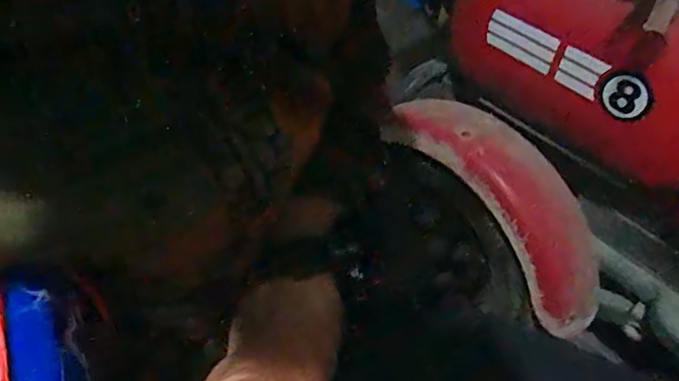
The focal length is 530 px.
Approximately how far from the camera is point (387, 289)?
796 mm

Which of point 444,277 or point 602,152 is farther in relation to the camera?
point 444,277

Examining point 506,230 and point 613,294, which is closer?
point 506,230

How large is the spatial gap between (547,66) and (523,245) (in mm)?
215

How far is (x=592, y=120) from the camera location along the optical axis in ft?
2.028

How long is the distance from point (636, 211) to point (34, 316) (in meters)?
0.678

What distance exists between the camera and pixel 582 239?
609 mm

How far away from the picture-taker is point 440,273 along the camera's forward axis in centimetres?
75.0

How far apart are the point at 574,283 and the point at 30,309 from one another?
0.575 meters

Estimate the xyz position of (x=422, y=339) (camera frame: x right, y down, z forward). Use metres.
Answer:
(0.122, 0.217, 0.771)

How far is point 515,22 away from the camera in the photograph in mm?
631

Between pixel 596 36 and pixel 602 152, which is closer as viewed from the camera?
pixel 596 36

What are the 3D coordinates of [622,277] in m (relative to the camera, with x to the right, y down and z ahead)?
(0.394, 0.122, 0.736)

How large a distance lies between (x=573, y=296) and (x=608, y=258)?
0.195m

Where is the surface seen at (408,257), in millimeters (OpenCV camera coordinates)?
(101, 99, 781)

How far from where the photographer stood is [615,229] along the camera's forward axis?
74.6cm

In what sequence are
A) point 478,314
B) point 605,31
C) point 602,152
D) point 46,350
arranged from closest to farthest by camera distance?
point 46,350, point 605,31, point 602,152, point 478,314

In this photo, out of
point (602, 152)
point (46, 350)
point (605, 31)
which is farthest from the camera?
point (602, 152)

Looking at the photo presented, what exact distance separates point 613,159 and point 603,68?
0.128 meters

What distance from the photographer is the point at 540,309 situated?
61.7cm

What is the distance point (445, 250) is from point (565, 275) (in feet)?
0.569

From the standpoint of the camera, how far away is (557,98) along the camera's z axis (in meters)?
0.657

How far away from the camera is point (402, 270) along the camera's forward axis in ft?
2.569
